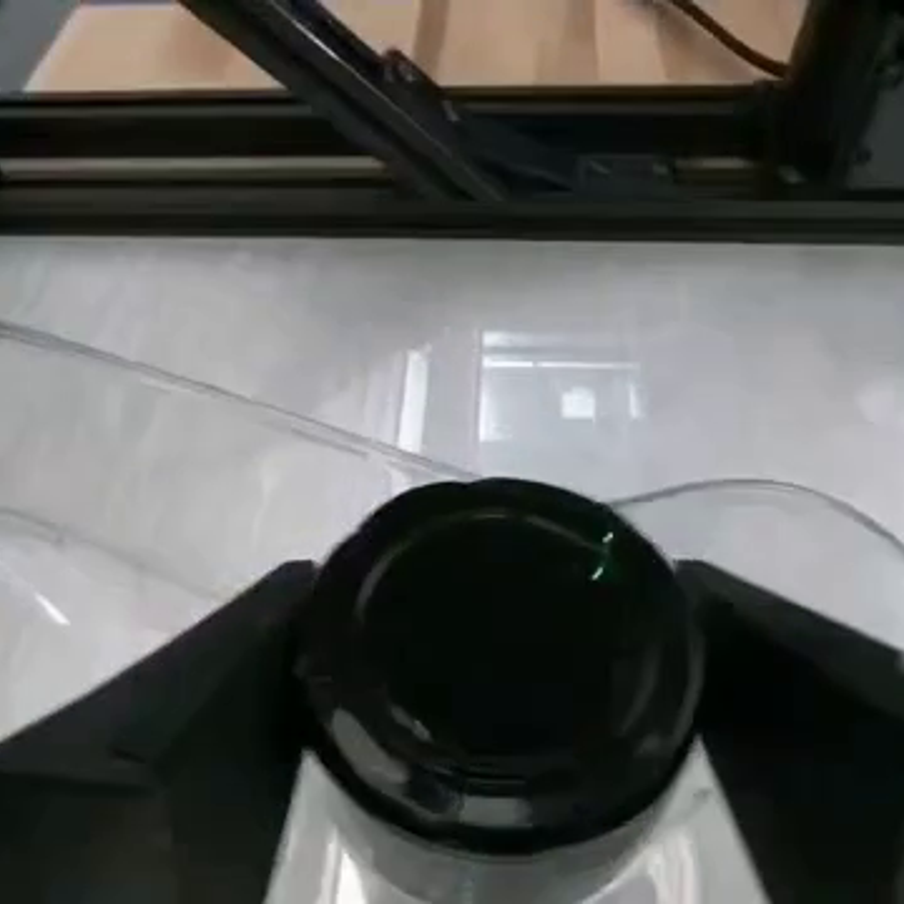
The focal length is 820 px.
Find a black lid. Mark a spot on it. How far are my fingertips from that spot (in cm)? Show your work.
Where the fingertips would meet: pixel (507, 594), depth: about 10.9 cm
Black lid: pixel (503, 639), depth: about 8.5 cm
Forward = object depth - fingertip depth = 8.5 - 10.9 = -2.4 cm
Right of the fingertips: about -0.3 cm
Down from the fingertips: about 0.1 cm
Straight-line distance = sqrt(forward^2 + right^2 + down^2) = sqrt((-2.4)^2 + (-0.3)^2 + 0.1^2) = 2.4 cm
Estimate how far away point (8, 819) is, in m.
0.040
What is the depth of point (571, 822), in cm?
7.6
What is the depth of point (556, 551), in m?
0.090
